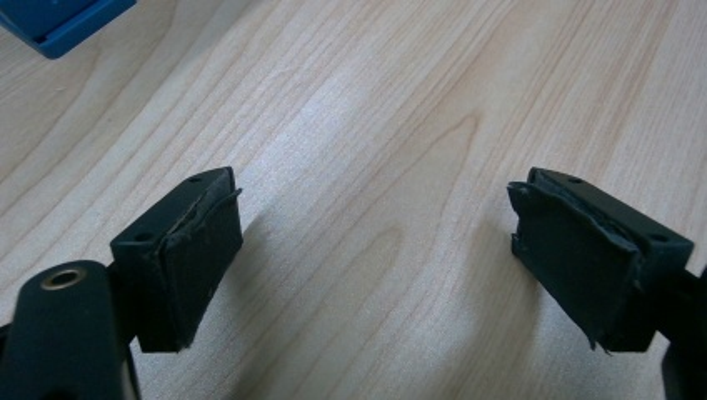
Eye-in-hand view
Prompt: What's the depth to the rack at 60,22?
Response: Its depth is about 127 mm.

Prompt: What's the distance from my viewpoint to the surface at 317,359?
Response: Approximately 90 mm.

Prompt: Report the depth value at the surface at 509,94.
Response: 124 mm or so.

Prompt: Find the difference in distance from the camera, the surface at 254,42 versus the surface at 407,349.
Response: My estimate is 42 mm.

